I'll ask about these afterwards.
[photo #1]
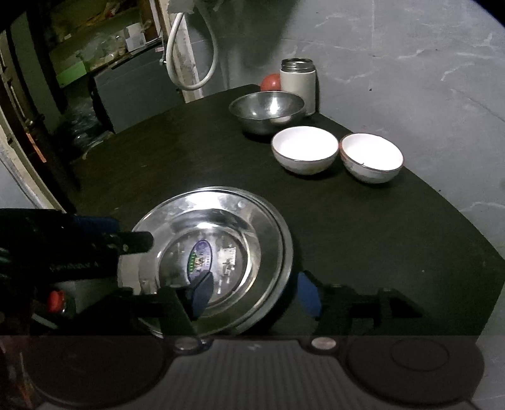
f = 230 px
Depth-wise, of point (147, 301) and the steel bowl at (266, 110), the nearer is point (147, 301).
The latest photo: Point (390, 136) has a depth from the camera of 0.32m.
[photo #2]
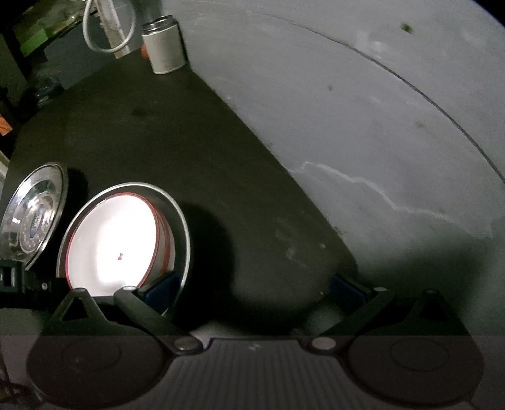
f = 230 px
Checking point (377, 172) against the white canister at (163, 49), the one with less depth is point (377, 172).
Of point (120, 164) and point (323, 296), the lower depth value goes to point (323, 296).
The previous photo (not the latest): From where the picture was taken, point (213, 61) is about 0.65m away.
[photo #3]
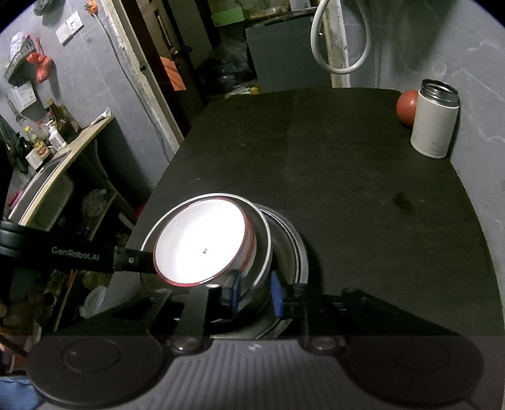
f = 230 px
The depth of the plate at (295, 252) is 0.19m.
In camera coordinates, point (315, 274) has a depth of 0.23m.
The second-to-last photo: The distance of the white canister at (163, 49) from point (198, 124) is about 0.21m.
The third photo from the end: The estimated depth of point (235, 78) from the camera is 0.70m.
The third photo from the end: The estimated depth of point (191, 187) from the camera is 0.33m.
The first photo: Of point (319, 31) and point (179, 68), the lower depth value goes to point (319, 31).
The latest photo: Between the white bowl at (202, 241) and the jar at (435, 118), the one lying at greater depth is the jar.
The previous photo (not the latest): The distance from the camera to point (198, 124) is 0.28m.
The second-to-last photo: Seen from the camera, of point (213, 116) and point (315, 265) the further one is point (213, 116).
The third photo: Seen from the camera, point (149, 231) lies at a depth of 0.32m.
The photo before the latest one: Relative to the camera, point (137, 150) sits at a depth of 0.27m.
